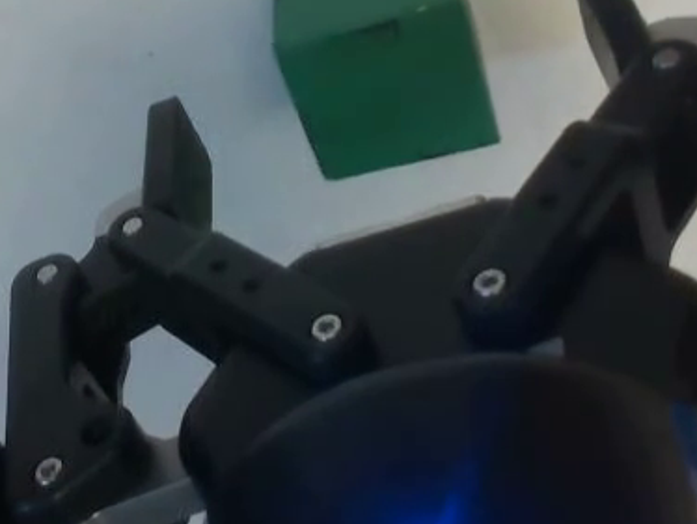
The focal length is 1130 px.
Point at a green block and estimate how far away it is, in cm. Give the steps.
Position in the image: (375, 38)
Endpoints: (281, 68), (471, 23)
Size in the image = sqrt((471 - 281)^2 + (68 - 23)^2) = 195 px
True size: about 4.9 cm
Distance = focal length * true size / size in the image = 1130 * 4.9 / 195 = 28.4 cm
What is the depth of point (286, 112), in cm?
36.7
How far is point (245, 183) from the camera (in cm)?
38.9
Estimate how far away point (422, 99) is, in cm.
30.0
